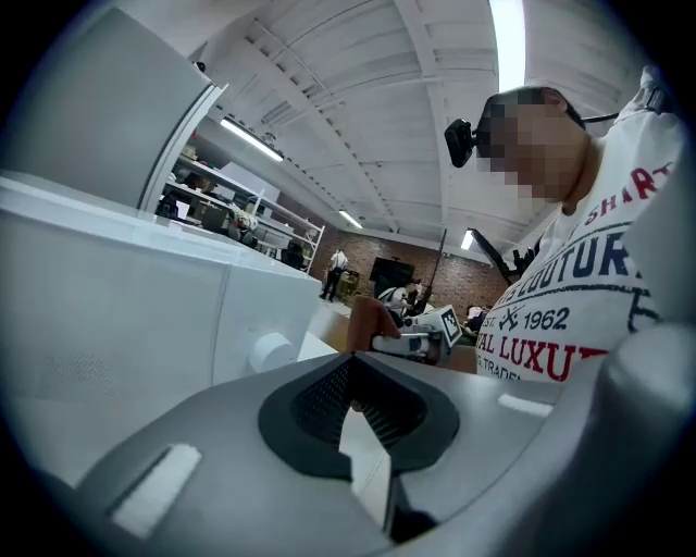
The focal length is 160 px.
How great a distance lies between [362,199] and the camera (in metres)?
4.126

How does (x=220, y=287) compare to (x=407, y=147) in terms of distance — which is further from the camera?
(x=407, y=147)

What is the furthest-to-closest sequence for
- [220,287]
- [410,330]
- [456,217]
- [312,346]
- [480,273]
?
1. [480,273]
2. [456,217]
3. [312,346]
4. [410,330]
5. [220,287]

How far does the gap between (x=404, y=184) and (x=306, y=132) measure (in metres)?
2.006

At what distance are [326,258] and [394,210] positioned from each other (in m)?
2.771

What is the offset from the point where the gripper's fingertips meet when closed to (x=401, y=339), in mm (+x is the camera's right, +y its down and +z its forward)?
(72, 44, 120)

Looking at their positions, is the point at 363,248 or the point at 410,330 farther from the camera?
the point at 363,248

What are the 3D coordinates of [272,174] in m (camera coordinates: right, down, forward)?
(-1.767, -2.331, 3.280)

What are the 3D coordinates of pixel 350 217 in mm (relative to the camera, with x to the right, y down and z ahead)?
(61, -1626, 4473)

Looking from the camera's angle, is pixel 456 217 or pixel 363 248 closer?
pixel 456 217

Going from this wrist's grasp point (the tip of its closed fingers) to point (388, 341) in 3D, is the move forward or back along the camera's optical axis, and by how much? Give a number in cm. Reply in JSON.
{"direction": "forward", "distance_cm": 11.7}

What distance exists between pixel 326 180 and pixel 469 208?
3.214 meters

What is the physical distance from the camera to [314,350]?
1.697 ft

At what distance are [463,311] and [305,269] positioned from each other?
4695 millimetres

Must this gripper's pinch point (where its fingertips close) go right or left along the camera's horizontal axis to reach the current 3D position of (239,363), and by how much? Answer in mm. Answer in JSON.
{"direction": "left", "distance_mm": 95}

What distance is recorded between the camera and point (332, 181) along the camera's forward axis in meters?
3.643

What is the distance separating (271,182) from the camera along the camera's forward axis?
11.416 feet

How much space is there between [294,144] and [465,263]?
5.152 m

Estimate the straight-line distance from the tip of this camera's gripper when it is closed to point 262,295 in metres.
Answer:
0.081

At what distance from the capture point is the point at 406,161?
223.6cm

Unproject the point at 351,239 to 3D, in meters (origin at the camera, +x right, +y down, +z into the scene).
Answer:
(0.109, -1.179, 5.460)

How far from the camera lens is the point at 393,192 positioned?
3.313m

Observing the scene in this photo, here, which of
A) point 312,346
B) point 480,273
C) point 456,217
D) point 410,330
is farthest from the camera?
point 480,273

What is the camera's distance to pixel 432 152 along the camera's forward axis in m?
1.847

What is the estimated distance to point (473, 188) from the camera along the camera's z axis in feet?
7.071

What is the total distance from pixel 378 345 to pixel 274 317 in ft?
0.528

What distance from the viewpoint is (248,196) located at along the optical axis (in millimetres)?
2902
